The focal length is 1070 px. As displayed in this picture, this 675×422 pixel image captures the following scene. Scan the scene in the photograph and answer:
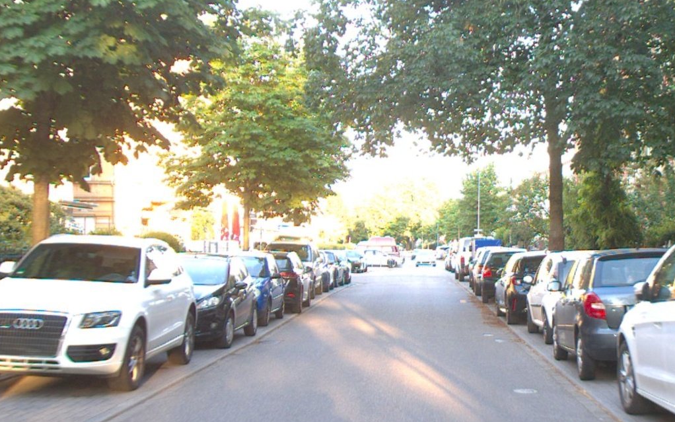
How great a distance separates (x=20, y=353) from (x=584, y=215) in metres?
23.3

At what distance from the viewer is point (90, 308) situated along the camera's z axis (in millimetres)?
11687

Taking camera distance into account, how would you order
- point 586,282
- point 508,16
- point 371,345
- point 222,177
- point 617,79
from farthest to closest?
point 222,177, point 508,16, point 617,79, point 371,345, point 586,282

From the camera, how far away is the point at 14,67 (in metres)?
14.7

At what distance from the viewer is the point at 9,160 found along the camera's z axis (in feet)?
51.8

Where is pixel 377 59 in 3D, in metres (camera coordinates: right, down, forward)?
(0.89, -3.21, 23.74)

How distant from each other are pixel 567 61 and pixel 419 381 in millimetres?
10706

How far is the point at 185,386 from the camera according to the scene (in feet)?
42.6

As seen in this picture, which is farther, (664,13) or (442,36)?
(442,36)

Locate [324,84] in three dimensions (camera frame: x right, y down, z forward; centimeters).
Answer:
(-36, -344, 3063)

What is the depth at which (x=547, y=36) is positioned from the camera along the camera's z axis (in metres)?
22.0

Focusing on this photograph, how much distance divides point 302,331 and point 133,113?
5.52 metres

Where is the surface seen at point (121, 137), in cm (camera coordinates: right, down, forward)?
(-317, -103, 1618)

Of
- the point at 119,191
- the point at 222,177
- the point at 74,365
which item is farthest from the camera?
the point at 119,191

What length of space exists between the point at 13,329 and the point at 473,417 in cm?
496

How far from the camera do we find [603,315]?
12057mm

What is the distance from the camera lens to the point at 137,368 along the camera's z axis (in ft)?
40.0

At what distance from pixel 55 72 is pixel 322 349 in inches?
231

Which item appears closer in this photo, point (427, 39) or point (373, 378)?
point (373, 378)

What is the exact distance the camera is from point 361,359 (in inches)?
603

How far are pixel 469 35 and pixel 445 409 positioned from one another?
16379 millimetres

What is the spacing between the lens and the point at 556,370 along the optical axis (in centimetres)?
1395
